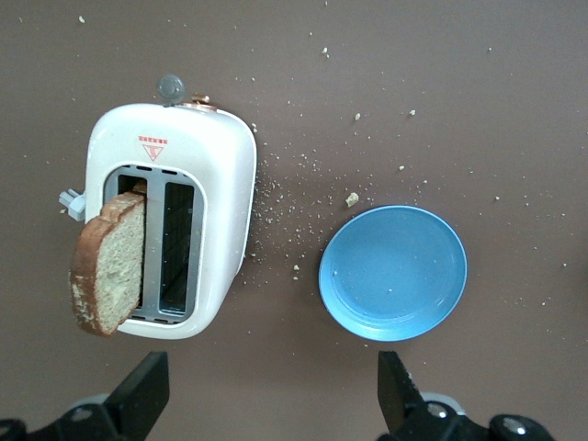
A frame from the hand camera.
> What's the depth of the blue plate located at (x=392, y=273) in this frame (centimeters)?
49.4cm
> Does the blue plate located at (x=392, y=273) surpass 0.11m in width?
yes
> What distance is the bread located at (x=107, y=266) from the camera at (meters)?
0.265m
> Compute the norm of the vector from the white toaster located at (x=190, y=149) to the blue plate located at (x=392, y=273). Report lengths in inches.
12.8in
